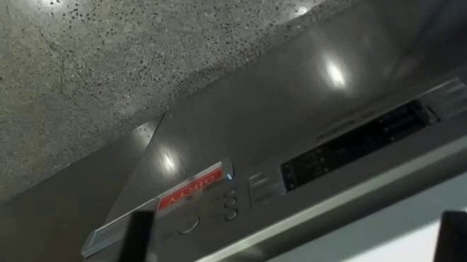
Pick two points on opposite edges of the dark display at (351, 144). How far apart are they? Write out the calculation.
Real span ~ 11.5 cm
Edge pixels: (283, 177), (424, 111)
Span in pixels = sqrt((424 - 283)**2 + (177 - 111)**2) = 156 px
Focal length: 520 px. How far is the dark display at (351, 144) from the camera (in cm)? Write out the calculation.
Depth = focal length * real span / span in pixels = 520 * 11.5 / 156 = 38.3 cm
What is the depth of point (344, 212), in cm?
36.9
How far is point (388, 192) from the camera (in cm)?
36.1
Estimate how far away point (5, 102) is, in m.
1.210
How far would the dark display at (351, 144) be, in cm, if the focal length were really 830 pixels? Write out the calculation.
Depth = focal length * real span / span in pixels = 830 * 11.5 / 156 = 61.2 cm
